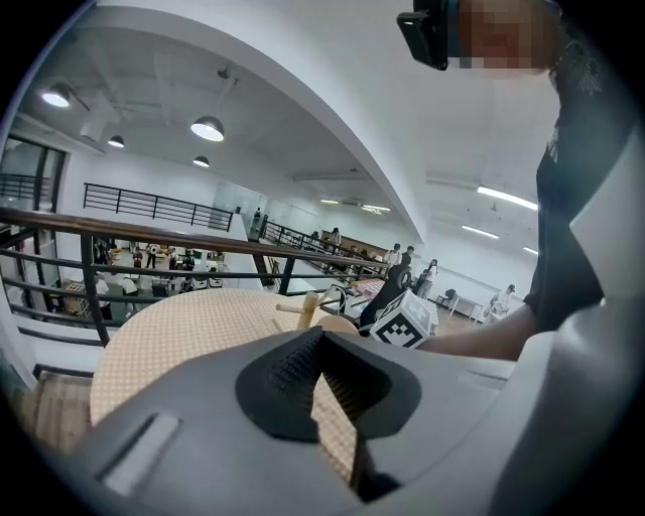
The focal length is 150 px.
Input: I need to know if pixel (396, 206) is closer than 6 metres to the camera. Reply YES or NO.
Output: YES.
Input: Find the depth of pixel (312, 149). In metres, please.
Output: The scene depth at pixel (312, 149) is 4.06 metres.
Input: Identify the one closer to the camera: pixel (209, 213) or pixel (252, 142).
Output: In the depth comparison of pixel (209, 213) and pixel (252, 142), the closer one is pixel (252, 142).
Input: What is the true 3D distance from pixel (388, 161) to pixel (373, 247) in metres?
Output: Pixel (388, 161) and pixel (373, 247) sit about 4.56 metres from each other.
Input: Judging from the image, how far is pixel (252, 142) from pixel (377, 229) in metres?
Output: The vector from pixel (252, 142) to pixel (377, 229) has a length of 5.71 metres.
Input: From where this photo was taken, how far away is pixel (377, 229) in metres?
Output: From the lens, pixel (377, 229) is about 6.05 metres away.
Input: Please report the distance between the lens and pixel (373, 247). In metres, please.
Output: Pixel (373, 247) lies at roughly 6.07 metres from the camera.
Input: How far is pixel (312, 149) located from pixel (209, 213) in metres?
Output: The 3D distance between pixel (312, 149) and pixel (209, 213) comes to 4.50 metres.
